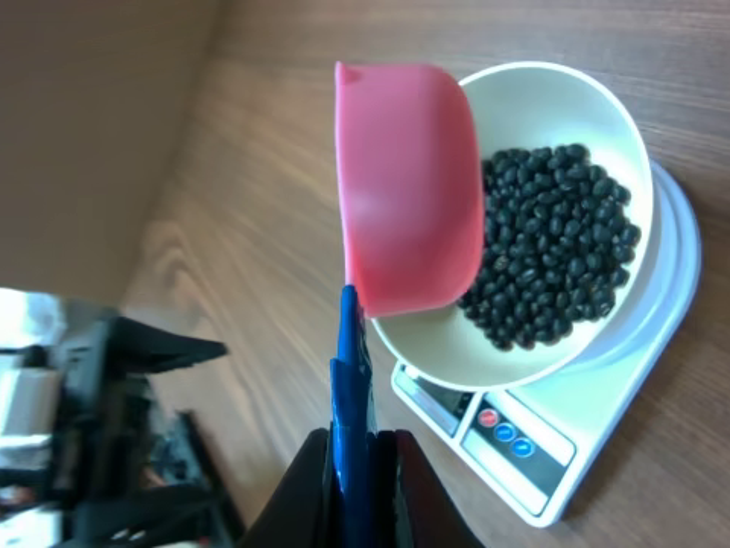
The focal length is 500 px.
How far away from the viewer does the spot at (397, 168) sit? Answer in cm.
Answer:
12.9 centimetres.
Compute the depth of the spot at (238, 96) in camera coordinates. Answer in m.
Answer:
0.728 metres.
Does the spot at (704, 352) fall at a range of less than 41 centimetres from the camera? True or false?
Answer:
True.
